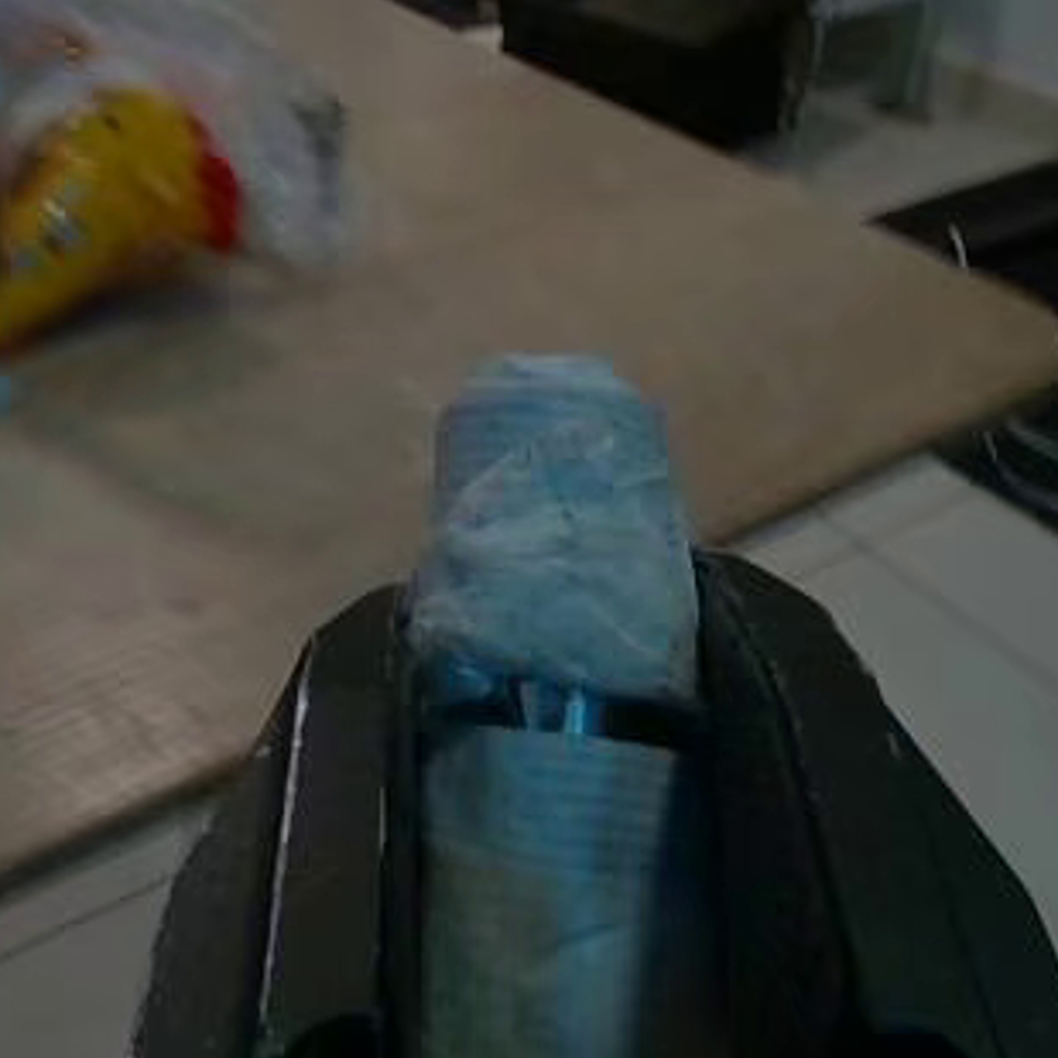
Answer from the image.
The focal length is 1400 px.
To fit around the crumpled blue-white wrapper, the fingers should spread 1.9 centimetres.
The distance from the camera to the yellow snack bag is 36.3 centimetres.
